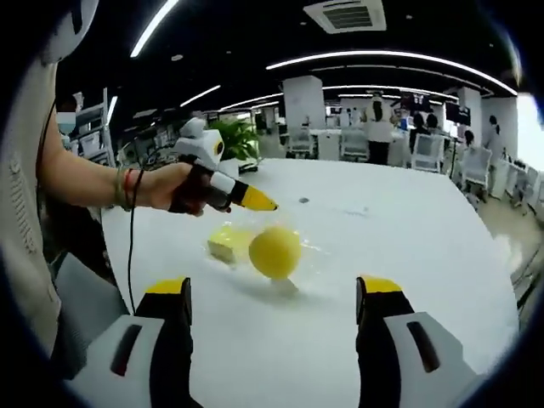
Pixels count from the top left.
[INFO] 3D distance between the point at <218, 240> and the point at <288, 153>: 3.40 m.
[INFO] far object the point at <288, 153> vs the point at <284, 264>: The point at <288, 153>.
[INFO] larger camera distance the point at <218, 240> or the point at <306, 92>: The point at <306, 92>.
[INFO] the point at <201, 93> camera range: 4.71 m.
